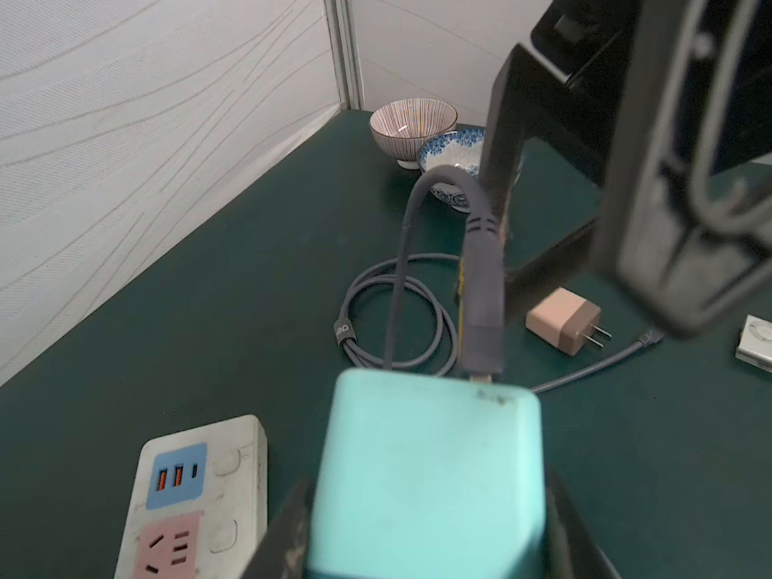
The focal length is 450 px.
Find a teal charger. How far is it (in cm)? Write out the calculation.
Pixel: (427, 520)
Edge pixels: (311, 516), (545, 526)
Span in the image = sqrt((545 - 311)**2 + (526 - 516)**2) = 234 px
Physical span ~ 4.1 cm
Distance = focal length * physical span / span in the image = 450 * 4.1 / 234 = 7.9 cm
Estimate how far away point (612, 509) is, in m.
0.28
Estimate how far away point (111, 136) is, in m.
0.45
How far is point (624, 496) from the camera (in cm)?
27.9
